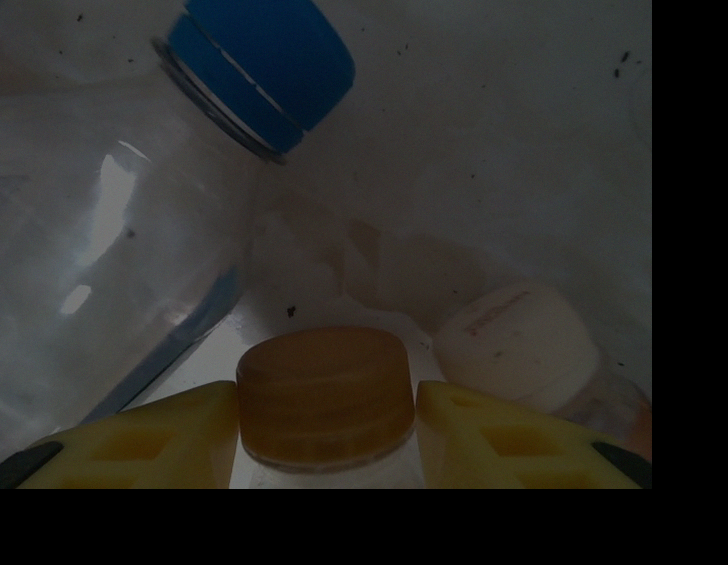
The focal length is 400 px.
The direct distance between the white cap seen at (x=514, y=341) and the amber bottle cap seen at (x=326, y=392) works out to 39 mm.
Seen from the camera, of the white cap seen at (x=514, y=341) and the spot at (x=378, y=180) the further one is the spot at (x=378, y=180).
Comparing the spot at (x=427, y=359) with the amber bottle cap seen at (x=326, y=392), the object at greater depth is the spot at (x=427, y=359).
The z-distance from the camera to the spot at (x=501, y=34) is 94 mm.
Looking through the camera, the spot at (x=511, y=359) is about 78 mm away.
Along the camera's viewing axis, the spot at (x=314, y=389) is 83 mm out.
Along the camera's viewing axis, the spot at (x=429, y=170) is 102 mm out.
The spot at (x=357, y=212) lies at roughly 106 mm from the camera.
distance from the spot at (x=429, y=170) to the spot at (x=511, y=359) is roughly 49 mm
